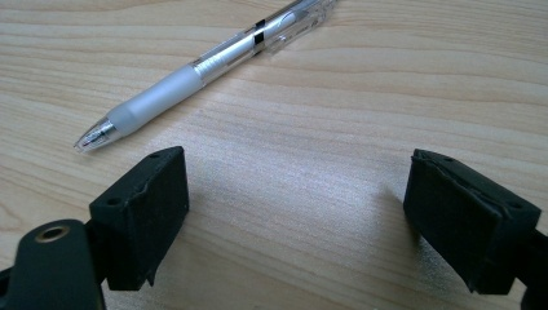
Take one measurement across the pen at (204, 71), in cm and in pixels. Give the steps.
Actual size ≈ 1.1 cm
Edges: (197, 59), (210, 82)
Size in pixels = √((210 - 197)² + (82 - 59)²) = 26 px
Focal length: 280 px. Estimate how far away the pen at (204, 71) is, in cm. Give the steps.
Distance from the camera = focal length · actual size / size in pixels = 280 · 1.1 / 26 = 11.8 cm
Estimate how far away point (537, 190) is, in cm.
10.5
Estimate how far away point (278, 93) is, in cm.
12.5
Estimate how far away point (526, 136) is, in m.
0.116
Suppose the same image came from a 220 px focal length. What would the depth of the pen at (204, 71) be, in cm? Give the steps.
Distance from the camera = focal length · actual size / size in pixels = 220 · 1.1 / 26 = 9.3 cm
